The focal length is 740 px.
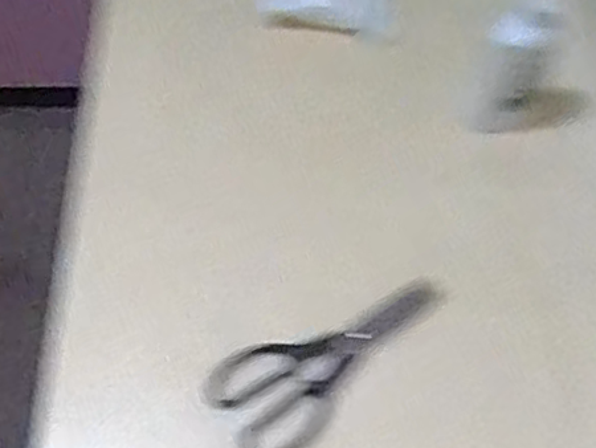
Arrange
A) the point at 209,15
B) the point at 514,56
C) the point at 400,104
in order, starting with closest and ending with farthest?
1. the point at 514,56
2. the point at 400,104
3. the point at 209,15

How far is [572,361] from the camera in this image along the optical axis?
58.0cm

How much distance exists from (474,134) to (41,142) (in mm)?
1327

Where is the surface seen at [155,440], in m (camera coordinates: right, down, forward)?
(-0.105, 0.159, 0.557)

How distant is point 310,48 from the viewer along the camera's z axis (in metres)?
0.758

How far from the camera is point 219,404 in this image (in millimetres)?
569

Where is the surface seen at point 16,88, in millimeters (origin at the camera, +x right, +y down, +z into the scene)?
(-622, -300, 1642)

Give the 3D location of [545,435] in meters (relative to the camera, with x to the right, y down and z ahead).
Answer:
(0.191, 0.163, 0.581)

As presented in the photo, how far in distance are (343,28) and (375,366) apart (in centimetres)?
35.9

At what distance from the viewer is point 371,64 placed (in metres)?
0.738

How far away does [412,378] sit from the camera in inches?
22.77

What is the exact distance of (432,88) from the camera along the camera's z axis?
71.4 cm

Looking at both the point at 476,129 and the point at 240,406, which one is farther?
the point at 476,129

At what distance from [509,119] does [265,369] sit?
0.318 meters

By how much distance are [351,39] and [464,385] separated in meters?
0.365

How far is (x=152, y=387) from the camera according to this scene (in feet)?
1.900

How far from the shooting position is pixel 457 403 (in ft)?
1.913

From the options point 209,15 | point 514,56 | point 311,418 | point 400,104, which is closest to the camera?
point 311,418

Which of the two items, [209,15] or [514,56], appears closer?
[514,56]

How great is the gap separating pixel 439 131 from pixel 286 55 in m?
0.181

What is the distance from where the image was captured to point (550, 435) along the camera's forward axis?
22.83 inches

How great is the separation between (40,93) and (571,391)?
4.595 ft
